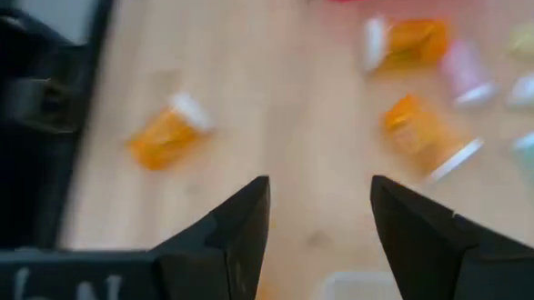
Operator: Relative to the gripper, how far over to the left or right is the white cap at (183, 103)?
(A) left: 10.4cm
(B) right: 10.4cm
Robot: (A)
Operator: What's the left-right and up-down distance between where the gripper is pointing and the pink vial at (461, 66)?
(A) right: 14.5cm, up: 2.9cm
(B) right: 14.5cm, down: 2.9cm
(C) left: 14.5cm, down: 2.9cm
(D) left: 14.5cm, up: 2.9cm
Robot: (A)
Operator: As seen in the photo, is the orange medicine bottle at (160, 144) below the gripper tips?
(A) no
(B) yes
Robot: (A)
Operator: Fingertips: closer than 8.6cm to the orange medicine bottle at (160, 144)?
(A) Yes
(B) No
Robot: (B)
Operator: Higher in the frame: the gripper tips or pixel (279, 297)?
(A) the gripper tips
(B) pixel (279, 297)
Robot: (A)
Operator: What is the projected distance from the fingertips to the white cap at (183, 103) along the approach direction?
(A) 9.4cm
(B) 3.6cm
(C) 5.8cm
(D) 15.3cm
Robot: (D)
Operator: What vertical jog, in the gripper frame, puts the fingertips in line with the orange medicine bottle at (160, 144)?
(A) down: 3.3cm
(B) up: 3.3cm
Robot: (A)
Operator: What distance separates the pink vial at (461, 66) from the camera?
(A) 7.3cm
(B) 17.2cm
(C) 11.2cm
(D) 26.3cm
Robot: (D)
